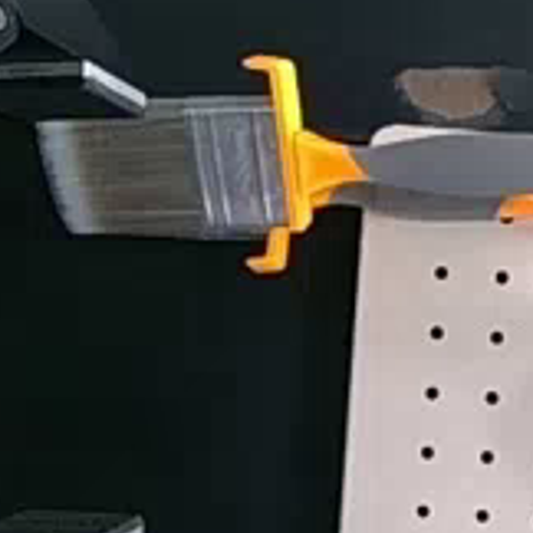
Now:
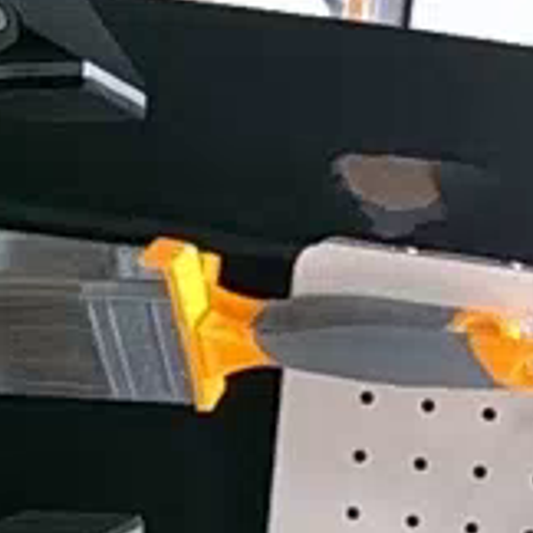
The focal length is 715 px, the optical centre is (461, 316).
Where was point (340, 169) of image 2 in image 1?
[401, 84]
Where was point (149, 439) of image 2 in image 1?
[227, 345]
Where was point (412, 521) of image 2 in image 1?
[492, 398]
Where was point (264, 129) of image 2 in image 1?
[330, 52]
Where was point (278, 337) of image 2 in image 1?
[369, 154]
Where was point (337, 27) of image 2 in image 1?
out of view
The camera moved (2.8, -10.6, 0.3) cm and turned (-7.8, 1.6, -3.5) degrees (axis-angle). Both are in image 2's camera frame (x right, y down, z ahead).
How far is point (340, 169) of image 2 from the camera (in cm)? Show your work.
In image 1: (401, 84)
Lens distortion: small
Corrected for the turn = (401, 84) rotated by (7.8, -1.6, 3.5) degrees = (395, -34)
Parallax in y = -34 - 169 = -203 px
Pixels from centre = -34 - 316 = -350 px
Depth = (focal length × move down - pixels from centre × move ahead) / parallax = (715 × (-10.6) - (-350) × 0.3) / (-203) = (-7579 - (-105)) / (-203) = -7474 / (-203) = 36.8 cm
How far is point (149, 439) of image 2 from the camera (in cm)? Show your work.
In image 1: (227, 345)
Lens distortion: small
Corrected for the turn = (227, 345) rotated by (7.8, -1.6, 3.5) degrees = (205, 232)
Parallax in y = 232 - 439 = -207 px
Pixels from centre = 232 - 316 = -84 px
Depth = (focal length × move down - pixels from centre × move ahead) / parallax = (715 × (-10.6) - (-84) × 0.3) / (-207) = (-7579 - (-25.2)) / (-207) = -7553.8 / (-207) = 36.5 cm
